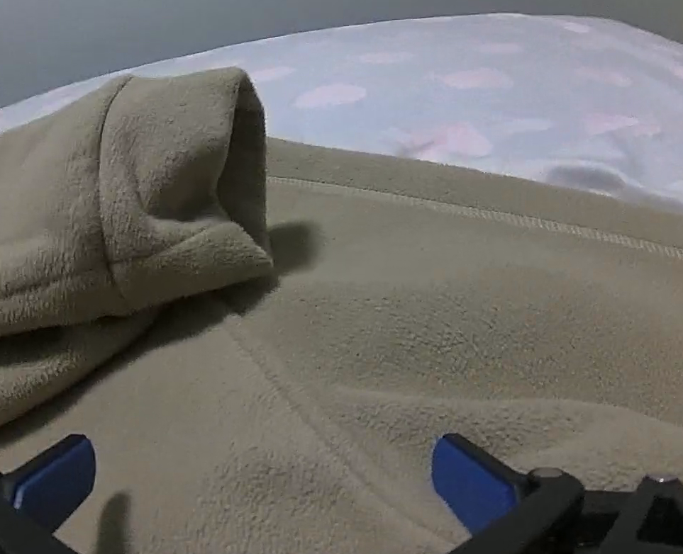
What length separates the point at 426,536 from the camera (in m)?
0.130

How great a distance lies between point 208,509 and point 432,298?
11.2cm

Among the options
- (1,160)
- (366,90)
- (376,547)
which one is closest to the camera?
(376,547)

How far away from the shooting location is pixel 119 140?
21.5 centimetres

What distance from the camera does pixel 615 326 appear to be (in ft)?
0.590

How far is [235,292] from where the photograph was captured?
22.6cm

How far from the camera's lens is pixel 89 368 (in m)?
0.196

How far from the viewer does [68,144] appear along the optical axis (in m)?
0.215

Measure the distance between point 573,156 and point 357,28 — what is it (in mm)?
609

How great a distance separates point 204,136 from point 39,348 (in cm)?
11.5

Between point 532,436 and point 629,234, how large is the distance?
0.417 feet

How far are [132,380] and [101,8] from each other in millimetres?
1662

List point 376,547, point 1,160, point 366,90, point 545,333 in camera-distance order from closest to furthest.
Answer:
point 376,547 → point 545,333 → point 1,160 → point 366,90

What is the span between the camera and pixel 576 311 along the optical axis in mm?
187

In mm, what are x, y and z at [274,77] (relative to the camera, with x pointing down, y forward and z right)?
(-233, 583, -72)

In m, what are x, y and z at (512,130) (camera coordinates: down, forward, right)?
(-0.107, 0.361, 0.126)

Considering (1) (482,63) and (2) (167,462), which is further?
(1) (482,63)

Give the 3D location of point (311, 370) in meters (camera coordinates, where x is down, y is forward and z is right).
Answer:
(0.033, 0.186, -0.010)

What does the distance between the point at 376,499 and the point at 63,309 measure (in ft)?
0.467

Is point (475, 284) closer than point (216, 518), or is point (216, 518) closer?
point (216, 518)

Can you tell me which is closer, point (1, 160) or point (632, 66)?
point (1, 160)

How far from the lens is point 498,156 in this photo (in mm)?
324

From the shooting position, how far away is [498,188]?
10.21 inches
